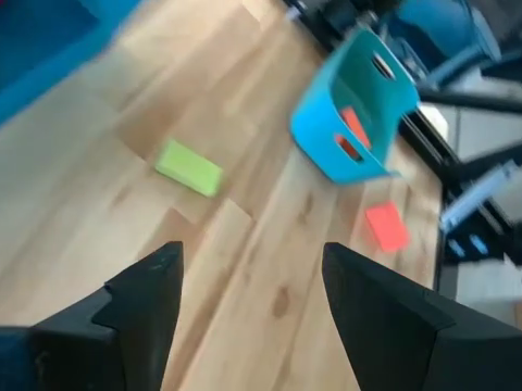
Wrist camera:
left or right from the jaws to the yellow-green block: Left
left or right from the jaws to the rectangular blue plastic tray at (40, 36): Left
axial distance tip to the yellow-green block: 8.7 inches
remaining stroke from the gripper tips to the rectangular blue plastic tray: 9.0 inches
